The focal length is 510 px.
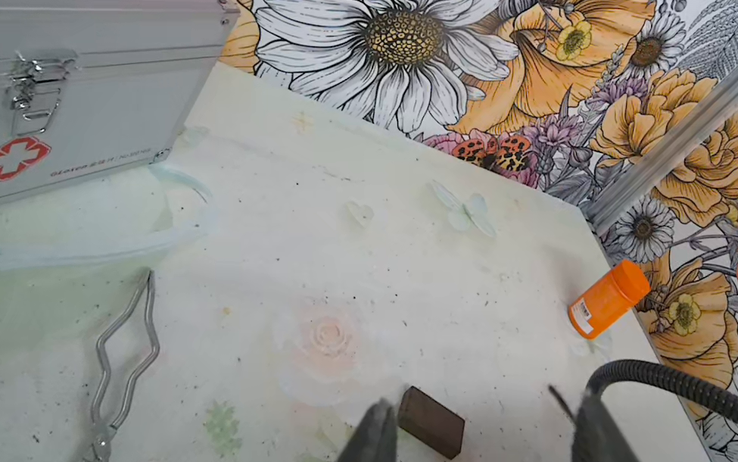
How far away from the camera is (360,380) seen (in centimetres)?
47.5

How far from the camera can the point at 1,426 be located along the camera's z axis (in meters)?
0.349

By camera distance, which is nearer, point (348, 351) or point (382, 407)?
point (382, 407)

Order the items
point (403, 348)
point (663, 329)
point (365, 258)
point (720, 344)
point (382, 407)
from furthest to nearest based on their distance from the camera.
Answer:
point (663, 329) > point (720, 344) > point (365, 258) > point (403, 348) > point (382, 407)

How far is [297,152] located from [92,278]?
0.244 meters

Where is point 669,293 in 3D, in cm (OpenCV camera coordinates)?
(54.0, 11.0, 85.2)

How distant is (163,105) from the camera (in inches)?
17.27

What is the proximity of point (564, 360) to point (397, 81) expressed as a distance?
1.343 ft

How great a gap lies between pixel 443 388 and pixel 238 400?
191 millimetres

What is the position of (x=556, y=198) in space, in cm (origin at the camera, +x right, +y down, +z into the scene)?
(34.8, -5.4, 90.0)

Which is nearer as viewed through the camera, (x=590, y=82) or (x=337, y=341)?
(x=337, y=341)

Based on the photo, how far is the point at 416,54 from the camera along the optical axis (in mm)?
669

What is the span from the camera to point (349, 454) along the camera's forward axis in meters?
0.089

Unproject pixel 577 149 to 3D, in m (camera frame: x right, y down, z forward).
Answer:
(0.371, -0.134, 0.850)

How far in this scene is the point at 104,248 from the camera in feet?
1.424

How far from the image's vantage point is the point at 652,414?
0.668 metres

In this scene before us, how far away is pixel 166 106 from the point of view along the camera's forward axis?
1.452 ft

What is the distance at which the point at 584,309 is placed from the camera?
2.224 feet

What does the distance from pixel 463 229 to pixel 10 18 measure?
19.99 inches

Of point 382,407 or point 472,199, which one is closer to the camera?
point 382,407

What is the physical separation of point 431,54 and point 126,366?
1.546ft

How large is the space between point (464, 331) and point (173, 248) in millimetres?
295

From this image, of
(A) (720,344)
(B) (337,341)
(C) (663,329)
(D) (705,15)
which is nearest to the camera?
(B) (337,341)
